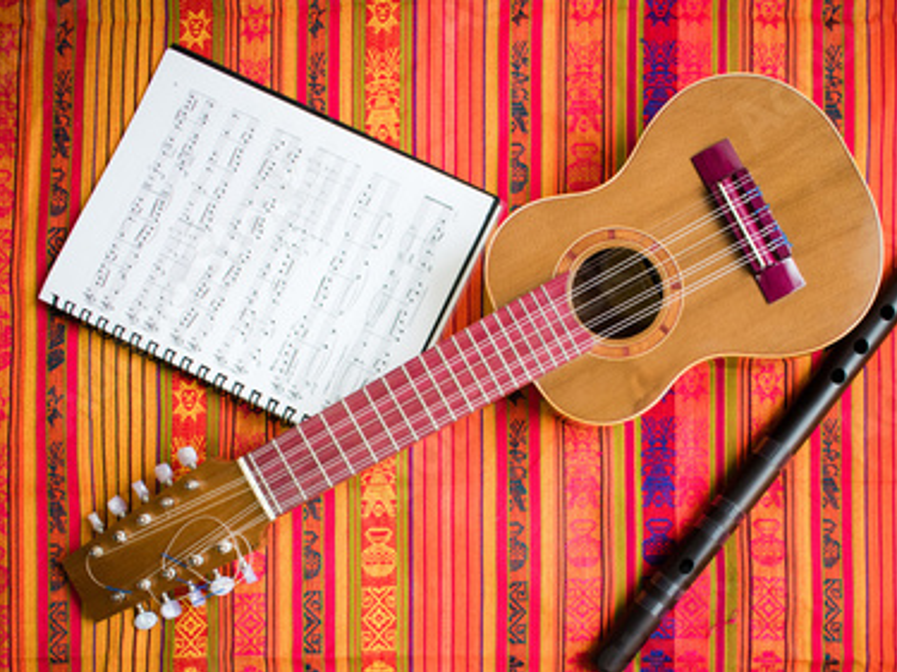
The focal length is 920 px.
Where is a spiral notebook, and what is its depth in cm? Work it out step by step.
Pixel: (266, 245)
Edges: (84, 211), (462, 283)
Apparent size = √((462 - 84)² + (283 - 211)²) = 385 px
Physical size ≈ 30.4 cm
Distance from the camera = focal length × physical size / apparent size = 920 × 30.4 / 385 = 72.6 cm
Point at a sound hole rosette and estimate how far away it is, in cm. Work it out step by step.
Pixel: (635, 266)
Edges: (596, 230), (661, 343)
Apparent size = √((661 - 596)² + (343 - 230)²) = 130 px
Physical size ≈ 9.5 cm
Distance from the camera = focal length × physical size / apparent size = 920 × 9.5 / 130 = 67.2 cm
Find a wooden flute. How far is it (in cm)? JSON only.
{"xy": [792, 426], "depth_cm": 71.6}
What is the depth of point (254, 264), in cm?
72.7
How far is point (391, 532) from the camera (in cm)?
73.8
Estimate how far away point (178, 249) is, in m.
0.727
